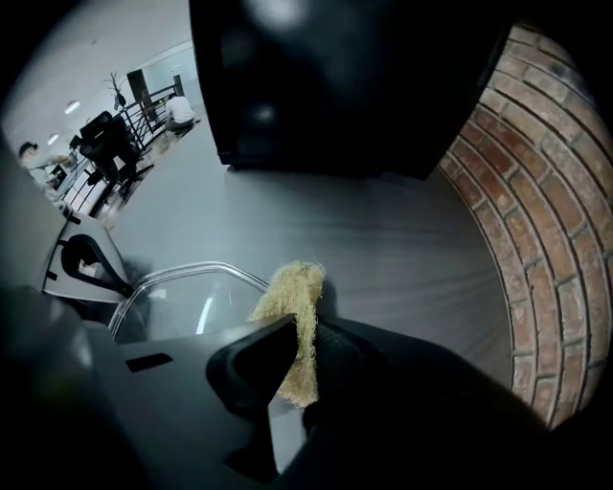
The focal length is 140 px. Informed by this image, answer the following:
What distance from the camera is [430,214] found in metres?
0.214

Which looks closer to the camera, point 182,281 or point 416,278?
point 182,281

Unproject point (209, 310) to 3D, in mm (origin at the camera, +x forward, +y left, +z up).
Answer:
(122, 96, -70)

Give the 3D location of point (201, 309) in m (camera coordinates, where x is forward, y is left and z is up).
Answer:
(0.121, 0.105, -0.069)

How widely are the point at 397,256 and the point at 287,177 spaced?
20.0 centimetres

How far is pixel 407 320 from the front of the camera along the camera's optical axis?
130 mm

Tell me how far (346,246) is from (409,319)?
0.114 meters

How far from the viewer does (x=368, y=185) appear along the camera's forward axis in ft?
0.761

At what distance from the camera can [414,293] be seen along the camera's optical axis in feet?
0.476

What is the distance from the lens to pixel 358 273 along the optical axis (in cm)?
15.4

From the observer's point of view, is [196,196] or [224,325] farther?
[196,196]

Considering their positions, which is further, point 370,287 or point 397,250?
point 397,250

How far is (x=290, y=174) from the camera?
0.228 meters

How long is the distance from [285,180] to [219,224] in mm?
120

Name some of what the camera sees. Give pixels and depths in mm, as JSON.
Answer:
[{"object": "scrubber", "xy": [293, 286], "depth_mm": 116}]

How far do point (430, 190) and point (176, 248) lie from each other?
18.68 inches

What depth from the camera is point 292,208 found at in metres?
0.193

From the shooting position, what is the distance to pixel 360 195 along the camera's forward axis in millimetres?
216
